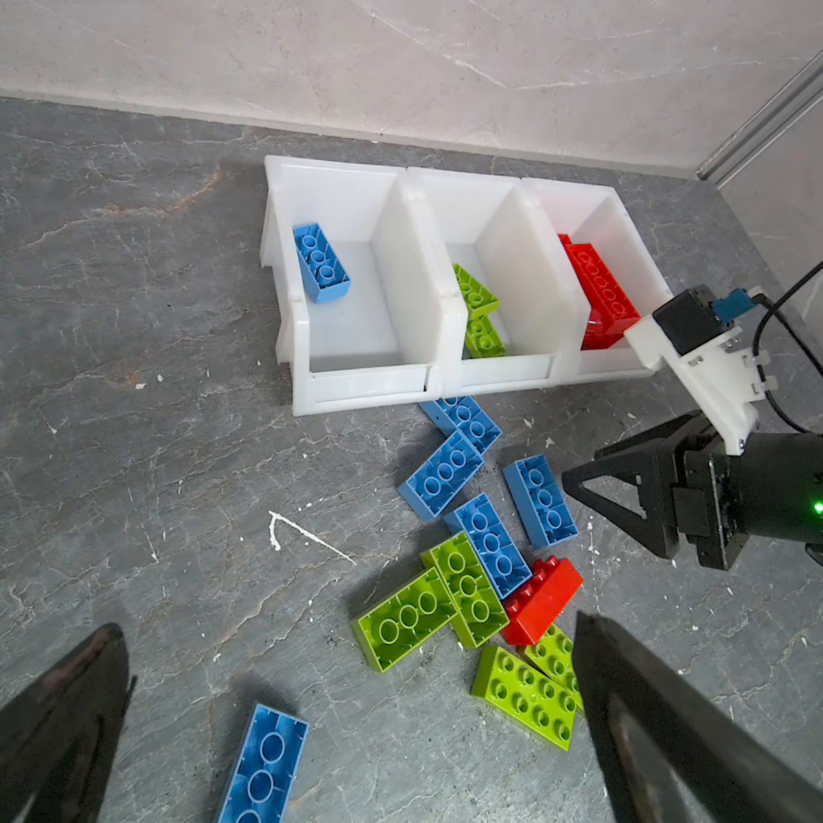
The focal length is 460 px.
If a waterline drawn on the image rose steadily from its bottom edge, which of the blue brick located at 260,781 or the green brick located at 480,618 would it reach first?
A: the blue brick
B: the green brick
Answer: A
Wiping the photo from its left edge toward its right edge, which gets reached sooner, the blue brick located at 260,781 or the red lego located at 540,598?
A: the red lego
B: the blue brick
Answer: B
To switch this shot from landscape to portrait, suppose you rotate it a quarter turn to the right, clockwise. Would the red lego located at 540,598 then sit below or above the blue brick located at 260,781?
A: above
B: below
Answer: B
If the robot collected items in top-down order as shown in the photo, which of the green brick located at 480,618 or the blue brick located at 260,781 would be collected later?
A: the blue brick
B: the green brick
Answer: A
